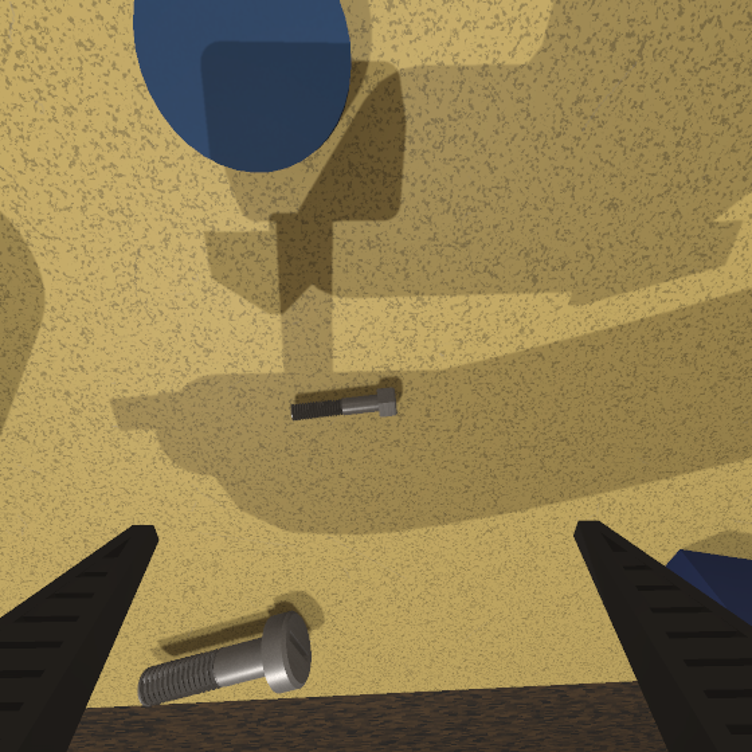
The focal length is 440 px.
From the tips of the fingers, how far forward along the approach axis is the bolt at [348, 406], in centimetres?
about 6.0 cm
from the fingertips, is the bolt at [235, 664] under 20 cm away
yes
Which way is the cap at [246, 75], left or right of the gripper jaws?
left
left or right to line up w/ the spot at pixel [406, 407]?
right
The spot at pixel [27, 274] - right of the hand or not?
no
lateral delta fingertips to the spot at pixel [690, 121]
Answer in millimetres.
86 mm right
